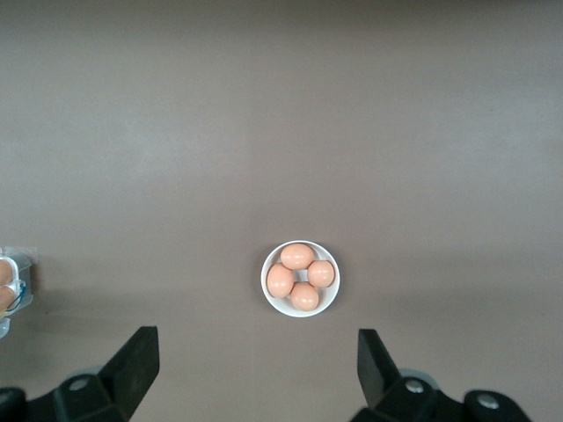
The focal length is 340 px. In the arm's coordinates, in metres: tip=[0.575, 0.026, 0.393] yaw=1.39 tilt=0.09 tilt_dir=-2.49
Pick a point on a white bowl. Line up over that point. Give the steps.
White bowl: pixel (282, 303)
Spot straight below the gripper: (291, 235)
Error right in the image ≈ -0.014 m
Error up in the image ≈ -0.102 m
Image right, in the arm's axes = (cos(yaw), sin(yaw)) = (cos(1.39), sin(1.39)) = (0.180, 0.984)
Image up, in the arm's axes = (-sin(yaw), cos(yaw)) = (-0.984, 0.180)
Move = error right × image right + error up × image up = -0.014 × (0.180, 0.984) + (-0.102) × (-0.984, 0.180) = (0.098, -0.032) m
Goal = tip + move = (0.575, 0.026) + (0.098, -0.032) = (0.673, -0.006) m
Distance to move = √(0.098² + (-0.032)²) = 0.103 m
Lined up already (within 0.02 m)? 0.103 ≥ 0.02, so no
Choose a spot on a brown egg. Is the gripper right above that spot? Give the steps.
Brown egg: pixel (297, 255)
Spot straight below the gripper: (291, 235)
Error right in the image ≈ 0.011 m
Error up in the image ≈ -0.025 m
Image right, in the arm's axes = (cos(yaw), sin(yaw)) = (cos(1.39), sin(1.39)) = (0.180, 0.984)
Image up, in the arm's axes = (-sin(yaw), cos(yaw)) = (-0.984, 0.180)
Move = error right × image right + error up × image up = 0.011 × (0.180, 0.984) + (-0.025) × (-0.984, 0.180) = (0.027, 0.006) m
Goal = tip + move = (0.575, 0.026) + (0.027, 0.006) = (0.602, 0.032) m
Distance to move = √(0.027² + 0.006²) = 0.028 m
Lined up (within 0.02 m)? 0.028 ≥ 0.02, so no
